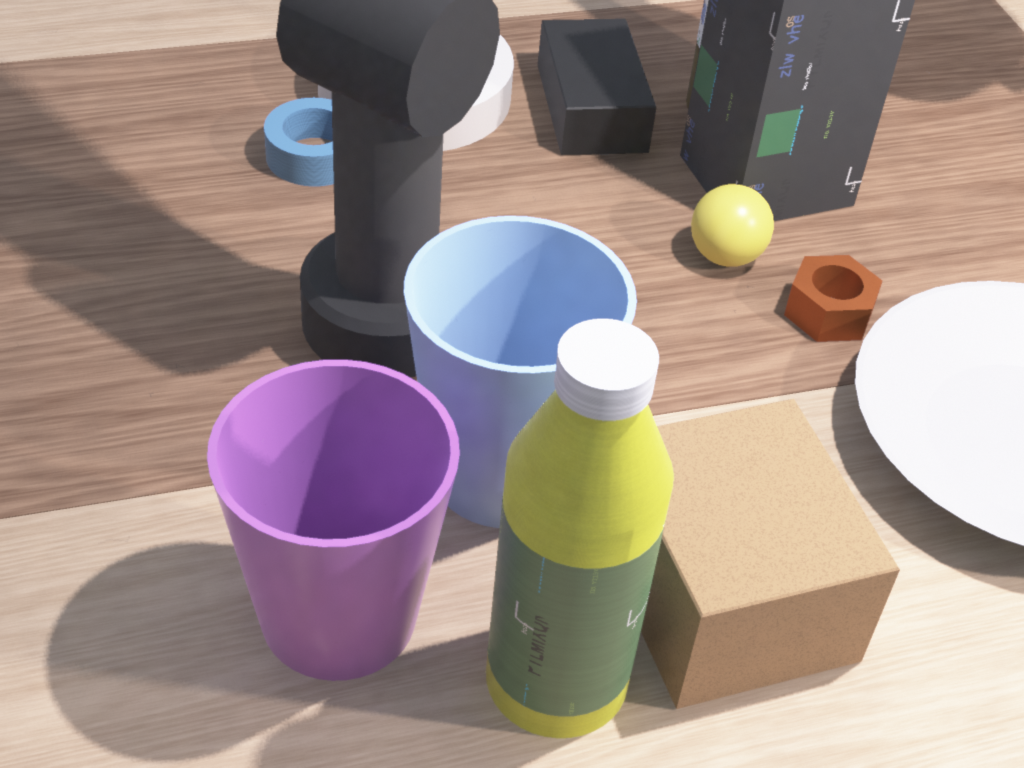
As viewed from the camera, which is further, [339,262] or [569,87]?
[569,87]

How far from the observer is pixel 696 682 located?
0.543 meters

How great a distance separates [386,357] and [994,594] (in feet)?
0.894

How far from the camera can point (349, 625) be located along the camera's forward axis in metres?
0.519

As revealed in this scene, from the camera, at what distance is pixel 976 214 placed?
2.546 ft

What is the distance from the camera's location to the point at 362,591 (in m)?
0.502

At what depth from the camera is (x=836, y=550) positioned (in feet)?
1.756

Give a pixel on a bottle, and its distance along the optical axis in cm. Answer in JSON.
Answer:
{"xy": [579, 536], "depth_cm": 45.8}

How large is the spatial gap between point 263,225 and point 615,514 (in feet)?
1.106

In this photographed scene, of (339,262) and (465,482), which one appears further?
(339,262)

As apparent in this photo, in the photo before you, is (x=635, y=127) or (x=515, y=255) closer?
(x=515, y=255)

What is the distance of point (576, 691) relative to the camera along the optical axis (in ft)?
1.706

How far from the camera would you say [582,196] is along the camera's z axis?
2.507 ft

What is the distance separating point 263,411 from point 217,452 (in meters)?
0.033

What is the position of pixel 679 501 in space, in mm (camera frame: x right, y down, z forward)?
(62, 43, 546)

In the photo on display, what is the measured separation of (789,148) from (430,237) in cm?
20.1

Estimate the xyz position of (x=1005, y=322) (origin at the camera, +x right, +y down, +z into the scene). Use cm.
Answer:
(23.2, -2.9, 69.7)

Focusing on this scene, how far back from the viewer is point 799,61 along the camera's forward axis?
2.255ft
